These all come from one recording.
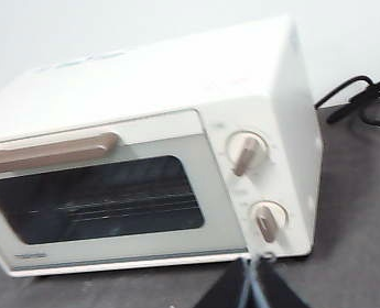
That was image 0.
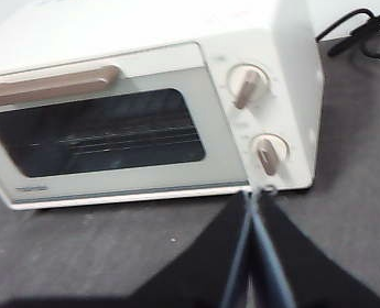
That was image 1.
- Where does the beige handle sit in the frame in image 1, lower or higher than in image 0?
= higher
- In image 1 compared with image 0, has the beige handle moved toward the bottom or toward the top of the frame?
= toward the top
